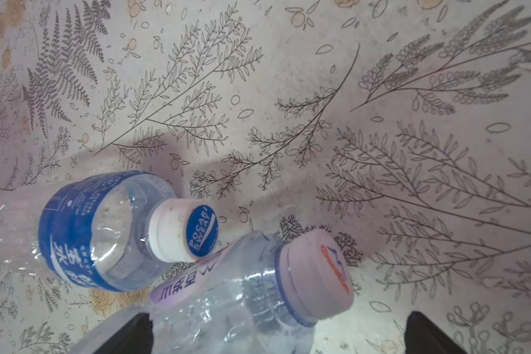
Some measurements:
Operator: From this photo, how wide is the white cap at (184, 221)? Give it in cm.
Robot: 3.4
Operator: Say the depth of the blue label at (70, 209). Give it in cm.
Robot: 14.0
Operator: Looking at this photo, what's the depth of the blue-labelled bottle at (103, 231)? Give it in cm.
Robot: 13.4
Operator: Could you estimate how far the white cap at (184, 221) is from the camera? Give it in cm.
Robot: 13.1
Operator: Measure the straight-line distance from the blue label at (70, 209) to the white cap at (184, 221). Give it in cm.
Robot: 6.2
